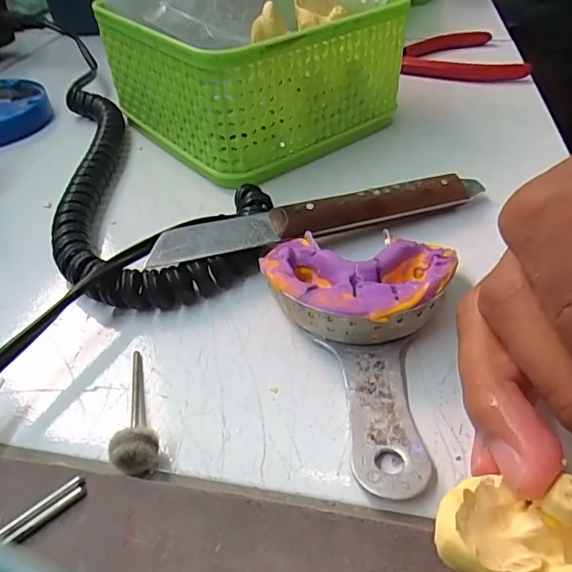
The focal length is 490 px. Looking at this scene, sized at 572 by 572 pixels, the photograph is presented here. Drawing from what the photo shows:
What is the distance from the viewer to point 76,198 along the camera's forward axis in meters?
0.21

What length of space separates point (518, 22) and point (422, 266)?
0.91 metres

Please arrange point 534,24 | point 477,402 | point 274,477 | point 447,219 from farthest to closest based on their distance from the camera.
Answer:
point 534,24, point 447,219, point 274,477, point 477,402

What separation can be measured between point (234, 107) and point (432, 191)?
9.3cm

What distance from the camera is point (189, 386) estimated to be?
0.16 meters

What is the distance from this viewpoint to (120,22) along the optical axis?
241 millimetres

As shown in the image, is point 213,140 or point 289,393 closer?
point 289,393

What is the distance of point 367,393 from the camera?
15.0 centimetres

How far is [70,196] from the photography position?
21.6cm

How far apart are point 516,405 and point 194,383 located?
0.311ft

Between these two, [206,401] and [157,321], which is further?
[157,321]

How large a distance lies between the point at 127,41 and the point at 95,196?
0.281 feet

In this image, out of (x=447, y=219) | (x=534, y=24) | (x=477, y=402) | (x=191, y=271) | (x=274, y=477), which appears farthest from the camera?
(x=534, y=24)

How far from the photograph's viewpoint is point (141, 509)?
12.4 centimetres

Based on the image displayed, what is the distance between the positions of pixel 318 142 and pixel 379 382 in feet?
0.48

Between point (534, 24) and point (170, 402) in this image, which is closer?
point (170, 402)

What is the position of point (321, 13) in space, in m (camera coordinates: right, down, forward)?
(0.020, -0.152, 0.273)

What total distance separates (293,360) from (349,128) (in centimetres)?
15.4

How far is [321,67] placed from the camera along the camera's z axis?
9.09 inches

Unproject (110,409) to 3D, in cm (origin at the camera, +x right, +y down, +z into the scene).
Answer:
(-5.5, 3.9, 15.2)

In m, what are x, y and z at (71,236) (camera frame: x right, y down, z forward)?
(-0.086, -0.020, 0.196)

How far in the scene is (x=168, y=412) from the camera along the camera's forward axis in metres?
0.15

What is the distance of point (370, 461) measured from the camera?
0.435ft
